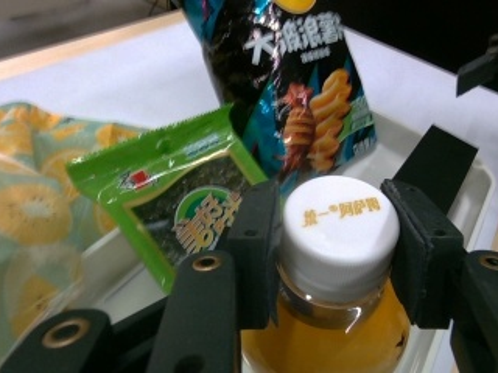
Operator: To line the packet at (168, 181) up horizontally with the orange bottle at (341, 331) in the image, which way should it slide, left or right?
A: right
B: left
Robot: A
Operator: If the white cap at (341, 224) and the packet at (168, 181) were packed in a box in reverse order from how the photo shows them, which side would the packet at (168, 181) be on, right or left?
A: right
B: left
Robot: A
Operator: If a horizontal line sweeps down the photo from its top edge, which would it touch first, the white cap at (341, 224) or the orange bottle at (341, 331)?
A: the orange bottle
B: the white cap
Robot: B
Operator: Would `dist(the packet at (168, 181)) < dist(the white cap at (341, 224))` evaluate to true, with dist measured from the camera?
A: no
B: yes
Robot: A
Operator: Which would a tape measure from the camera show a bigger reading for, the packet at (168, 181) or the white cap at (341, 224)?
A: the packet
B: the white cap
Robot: A
